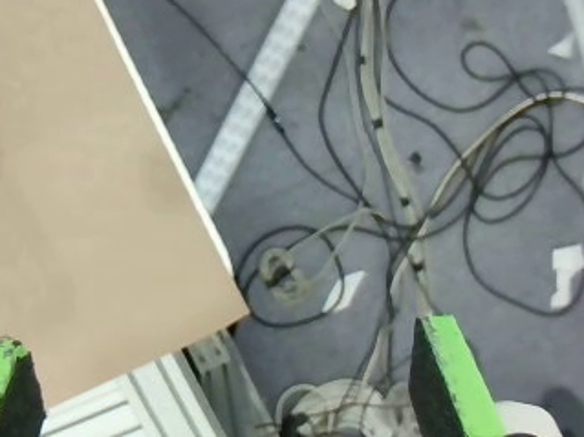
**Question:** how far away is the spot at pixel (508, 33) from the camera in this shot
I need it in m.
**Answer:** Around 1.41 metres.

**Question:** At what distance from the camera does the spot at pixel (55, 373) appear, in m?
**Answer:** About 0.44 metres from the camera.

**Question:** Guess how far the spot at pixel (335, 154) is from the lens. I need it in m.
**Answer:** Its depth is about 1.38 metres.

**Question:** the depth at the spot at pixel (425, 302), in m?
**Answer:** It's roughly 1.48 metres from the lens.

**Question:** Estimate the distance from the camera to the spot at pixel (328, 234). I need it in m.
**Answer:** 1.41 metres from the camera.

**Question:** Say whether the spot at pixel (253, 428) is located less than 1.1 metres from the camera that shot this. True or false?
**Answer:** False.

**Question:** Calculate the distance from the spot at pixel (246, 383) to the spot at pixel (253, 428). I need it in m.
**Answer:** Roughly 0.10 metres in a straight line.

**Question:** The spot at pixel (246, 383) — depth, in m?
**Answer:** Roughly 1.41 metres.

